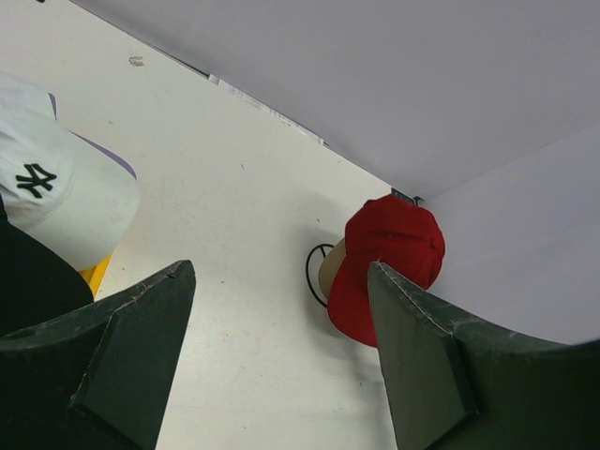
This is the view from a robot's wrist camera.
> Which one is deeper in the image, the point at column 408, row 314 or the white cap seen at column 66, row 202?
The white cap seen at column 66, row 202, it's more distant.
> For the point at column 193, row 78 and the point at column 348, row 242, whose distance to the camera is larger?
The point at column 193, row 78 is further.
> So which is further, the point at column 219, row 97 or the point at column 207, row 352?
The point at column 219, row 97 is further.
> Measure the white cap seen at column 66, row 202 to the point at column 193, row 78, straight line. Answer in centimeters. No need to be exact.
roughly 43 cm
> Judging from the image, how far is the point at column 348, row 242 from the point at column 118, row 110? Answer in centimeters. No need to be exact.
Best guess: 45 cm.
